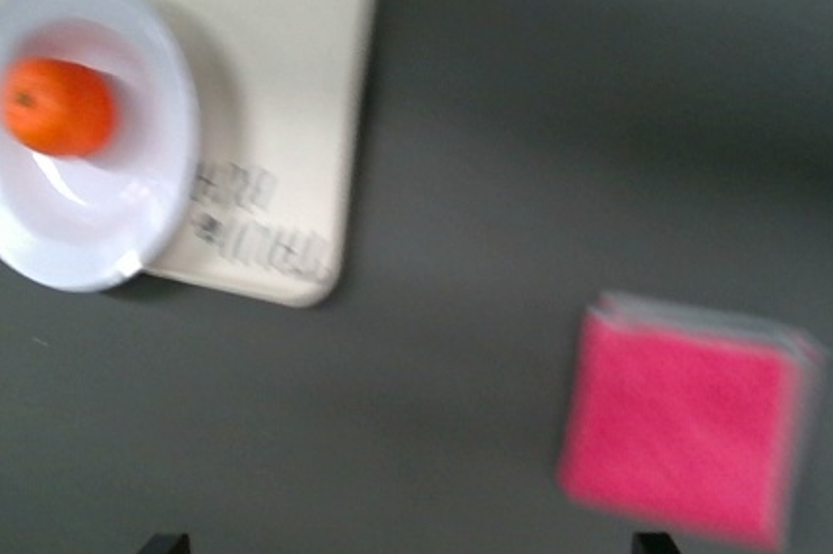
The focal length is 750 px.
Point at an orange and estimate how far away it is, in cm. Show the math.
Position in the image: (57, 103)
Opposite edges: (57, 61), (57, 155)
Span in pixels = 155 - 61 = 94 px
Actual span ~ 6.4 cm
Distance = focal length * actual span / span in pixels = 750 * 6.4 / 94 = 51.1 cm
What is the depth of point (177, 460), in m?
0.563
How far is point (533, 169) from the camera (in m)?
0.454
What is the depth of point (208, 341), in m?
0.544
